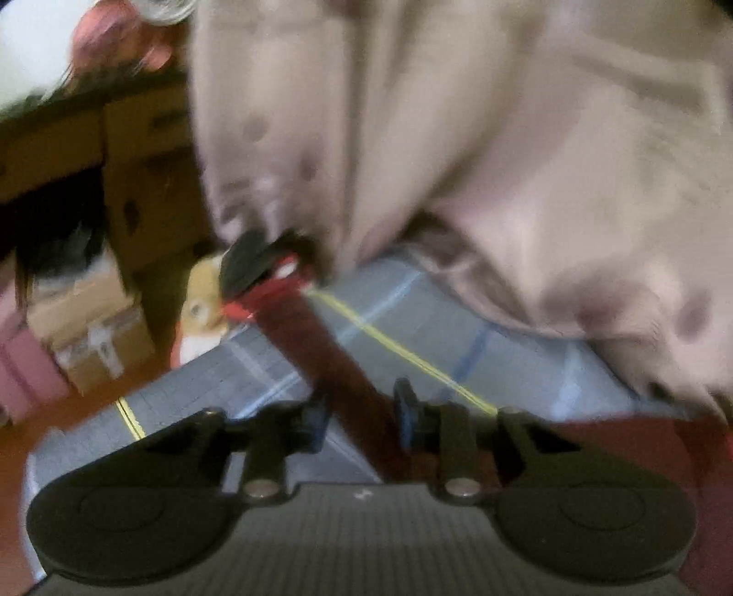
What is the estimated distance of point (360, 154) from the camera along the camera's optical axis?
0.43 m

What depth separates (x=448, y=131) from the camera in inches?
12.75

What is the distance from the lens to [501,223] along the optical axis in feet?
1.13

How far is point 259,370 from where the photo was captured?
25.5 cm

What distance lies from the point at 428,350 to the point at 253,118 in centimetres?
61.5

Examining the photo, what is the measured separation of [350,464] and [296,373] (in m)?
0.08

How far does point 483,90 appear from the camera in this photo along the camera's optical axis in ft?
0.97

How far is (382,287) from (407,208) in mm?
103

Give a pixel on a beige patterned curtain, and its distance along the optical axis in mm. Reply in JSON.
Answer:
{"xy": [481, 138], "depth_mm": 375}

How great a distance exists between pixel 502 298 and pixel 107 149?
2.452 ft

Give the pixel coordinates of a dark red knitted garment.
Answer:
(316, 339)

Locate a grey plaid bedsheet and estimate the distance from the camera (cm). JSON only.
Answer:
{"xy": [412, 321], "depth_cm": 33.1}

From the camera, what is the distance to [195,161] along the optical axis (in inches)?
25.02

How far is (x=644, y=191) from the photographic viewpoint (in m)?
0.21

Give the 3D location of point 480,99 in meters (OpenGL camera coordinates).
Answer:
(0.128, 0.223, -0.308)

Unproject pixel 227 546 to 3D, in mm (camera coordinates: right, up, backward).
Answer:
(-22, -39, -42)

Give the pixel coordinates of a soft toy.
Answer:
(206, 298)

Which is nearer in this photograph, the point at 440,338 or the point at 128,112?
the point at 440,338

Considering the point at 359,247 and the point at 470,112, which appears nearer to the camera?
the point at 470,112

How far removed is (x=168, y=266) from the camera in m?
0.69

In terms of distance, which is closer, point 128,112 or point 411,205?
point 411,205
